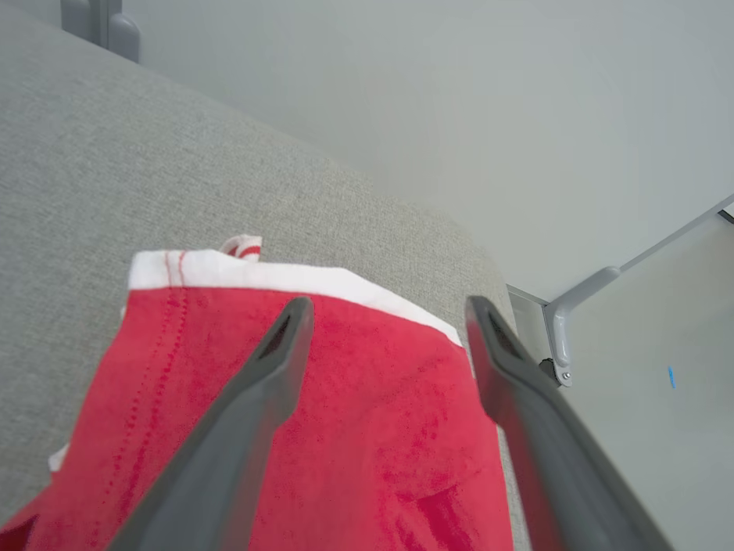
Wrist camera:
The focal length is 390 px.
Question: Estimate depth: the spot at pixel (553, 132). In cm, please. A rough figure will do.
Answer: 59

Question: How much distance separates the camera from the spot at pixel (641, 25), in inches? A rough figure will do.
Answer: 18

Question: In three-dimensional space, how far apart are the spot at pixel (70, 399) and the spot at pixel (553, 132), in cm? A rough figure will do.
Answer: 65

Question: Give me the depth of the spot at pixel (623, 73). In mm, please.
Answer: 510

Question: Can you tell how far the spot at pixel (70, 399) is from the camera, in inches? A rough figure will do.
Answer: 6

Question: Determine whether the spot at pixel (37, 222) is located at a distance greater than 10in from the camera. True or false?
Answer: False.

